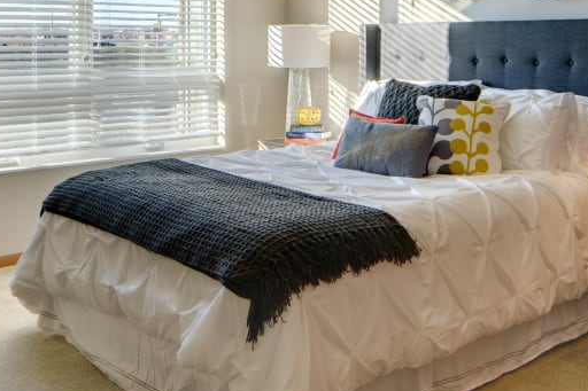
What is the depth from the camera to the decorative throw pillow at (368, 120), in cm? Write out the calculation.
Edge pixels: (331, 157), (404, 119)
Actual size across the line of sight: about 37.7 cm
Size in the image = sqrt((404 - 331)^2 + (157 - 119)^2) = 82 px
Focal length: about 830 px
Distance from the camera = focal length * actual size / size in the image = 830 * 37.7 / 82 = 381.6 cm
